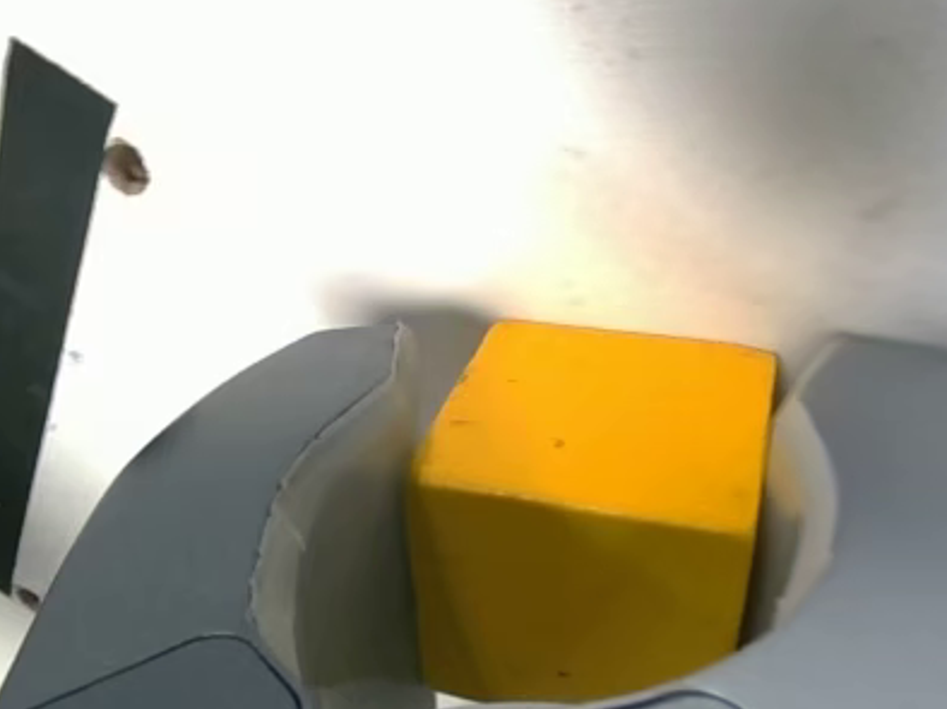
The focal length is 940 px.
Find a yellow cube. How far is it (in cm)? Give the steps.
Position in the image: (585, 491)
Edges: (406, 499), (752, 538)
Span in pixels = √((752 - 406)² + (538 - 499)²) = 348 px
Physical span ≈ 3.9 cm
Distance = focal length × physical span / span in pixels = 940 × 3.9 / 348 = 10.5 cm
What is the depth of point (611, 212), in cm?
12.5
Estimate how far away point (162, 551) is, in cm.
8.5
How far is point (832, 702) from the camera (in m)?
0.060
